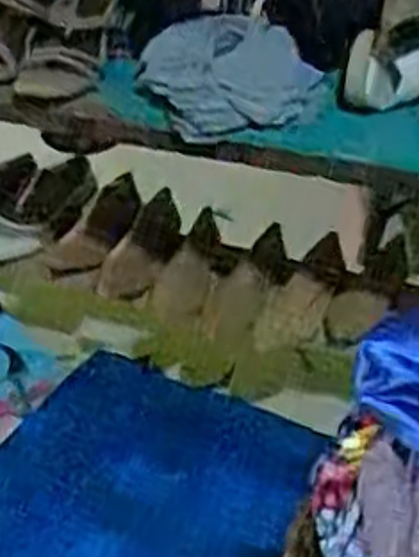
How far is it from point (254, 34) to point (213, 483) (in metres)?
0.659

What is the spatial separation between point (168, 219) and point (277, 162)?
498 millimetres

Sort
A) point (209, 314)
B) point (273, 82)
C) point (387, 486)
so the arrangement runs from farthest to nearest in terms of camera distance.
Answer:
point (209, 314) > point (273, 82) > point (387, 486)

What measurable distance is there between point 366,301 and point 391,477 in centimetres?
71.7

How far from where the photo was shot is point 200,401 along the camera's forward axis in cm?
166.6

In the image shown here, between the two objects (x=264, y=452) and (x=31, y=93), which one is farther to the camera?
(x=264, y=452)

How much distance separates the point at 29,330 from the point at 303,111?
29.72 inches

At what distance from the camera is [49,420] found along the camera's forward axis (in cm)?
163.1

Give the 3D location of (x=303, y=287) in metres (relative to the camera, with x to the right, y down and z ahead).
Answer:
(0.134, 0.013, 1.543)

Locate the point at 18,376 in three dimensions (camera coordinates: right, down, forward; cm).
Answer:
(-29.8, 15.3, 171.4)

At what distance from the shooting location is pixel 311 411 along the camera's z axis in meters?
1.682

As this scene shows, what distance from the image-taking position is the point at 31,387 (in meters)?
1.706

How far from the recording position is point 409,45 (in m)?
1.137

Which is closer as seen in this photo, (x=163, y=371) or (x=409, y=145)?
(x=409, y=145)

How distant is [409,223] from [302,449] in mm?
517

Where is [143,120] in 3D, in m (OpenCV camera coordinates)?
(-0.075, -0.181, 1.237)

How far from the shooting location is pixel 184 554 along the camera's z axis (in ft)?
4.835

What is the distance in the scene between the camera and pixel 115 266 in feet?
5.056

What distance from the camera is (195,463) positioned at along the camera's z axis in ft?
5.205

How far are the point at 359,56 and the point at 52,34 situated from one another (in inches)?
14.46

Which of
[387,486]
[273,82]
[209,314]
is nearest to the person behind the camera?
[387,486]

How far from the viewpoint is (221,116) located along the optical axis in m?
1.184

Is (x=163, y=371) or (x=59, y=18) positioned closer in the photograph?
(x=59, y=18)
